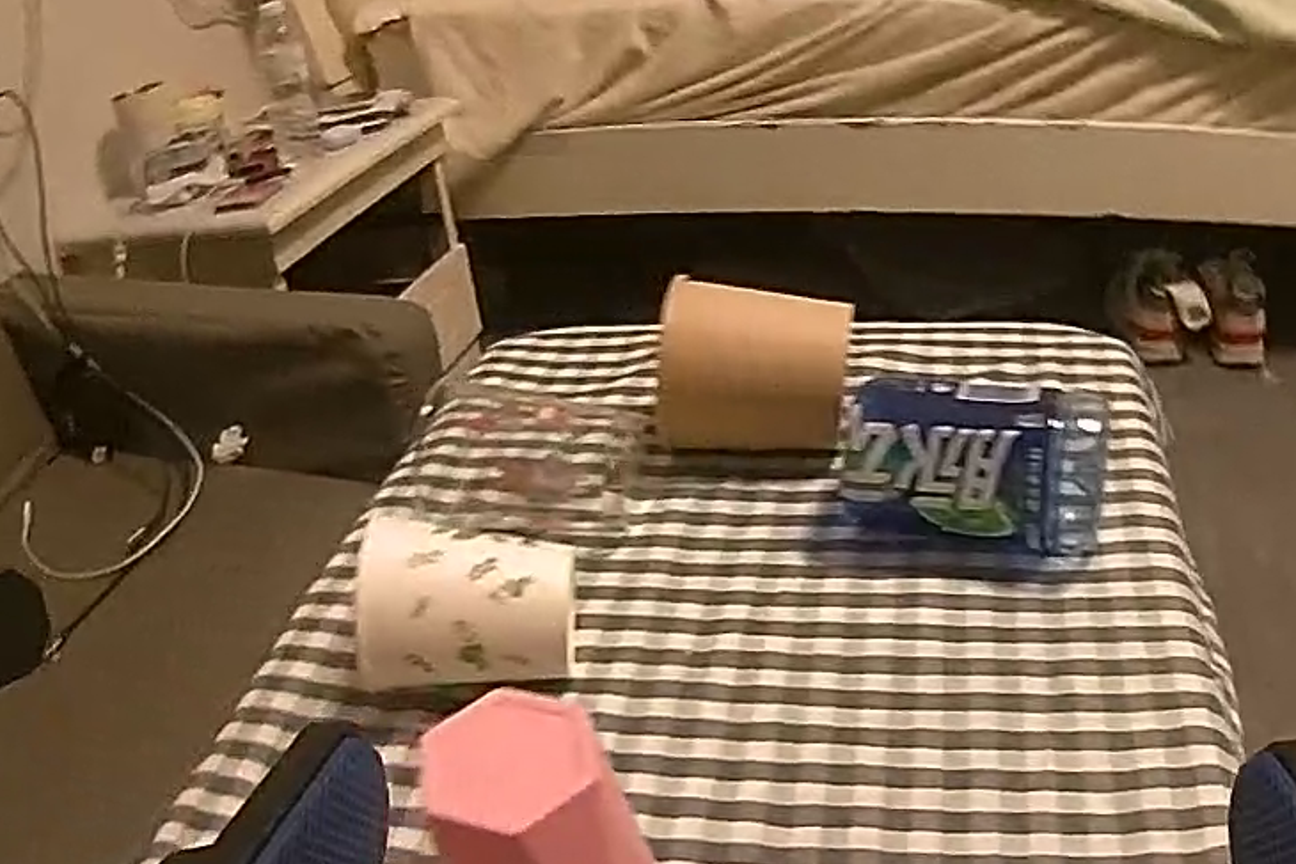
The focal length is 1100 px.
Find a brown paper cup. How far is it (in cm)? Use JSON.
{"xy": [748, 368], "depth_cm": 50.6}
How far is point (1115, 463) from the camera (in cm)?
52.1
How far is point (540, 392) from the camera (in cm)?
62.1
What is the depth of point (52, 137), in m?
1.120
